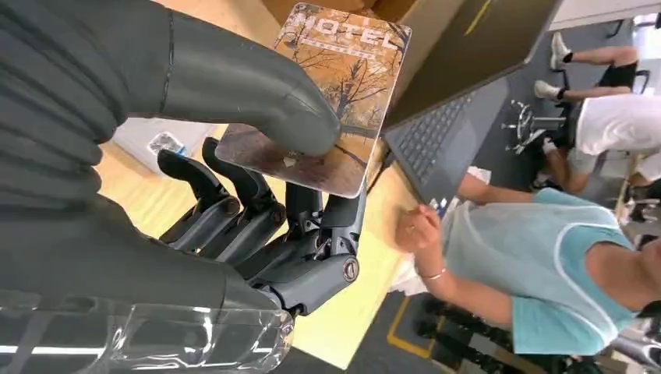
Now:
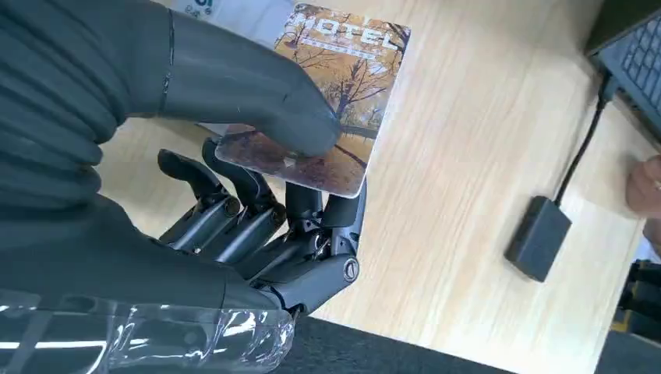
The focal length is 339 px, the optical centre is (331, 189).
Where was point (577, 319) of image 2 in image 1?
[346, 315]
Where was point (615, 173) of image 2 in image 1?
[390, 216]
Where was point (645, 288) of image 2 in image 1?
[445, 323]
